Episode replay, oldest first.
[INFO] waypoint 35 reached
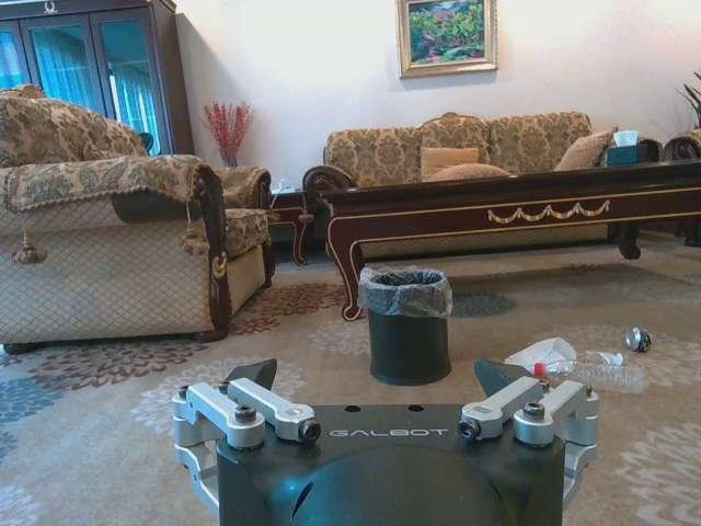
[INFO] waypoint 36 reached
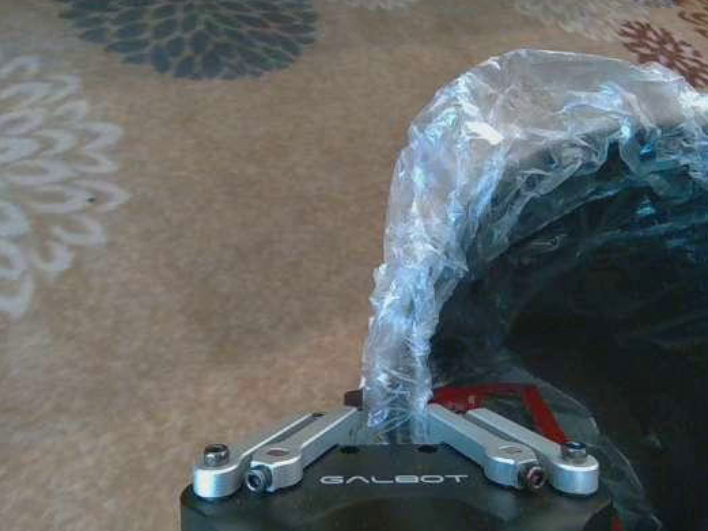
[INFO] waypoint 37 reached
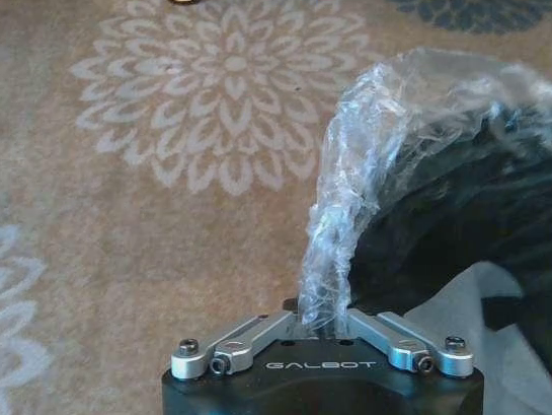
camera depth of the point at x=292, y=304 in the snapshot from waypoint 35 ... 204 centimeters
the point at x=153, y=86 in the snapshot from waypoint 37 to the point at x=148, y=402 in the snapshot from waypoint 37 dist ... 40 centimeters
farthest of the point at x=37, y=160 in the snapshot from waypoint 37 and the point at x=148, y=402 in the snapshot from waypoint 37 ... the point at x=37, y=160 in the snapshot from waypoint 37
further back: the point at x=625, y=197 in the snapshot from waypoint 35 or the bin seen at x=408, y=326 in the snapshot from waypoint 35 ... the point at x=625, y=197 in the snapshot from waypoint 35
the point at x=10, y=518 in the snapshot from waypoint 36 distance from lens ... 38 centimeters
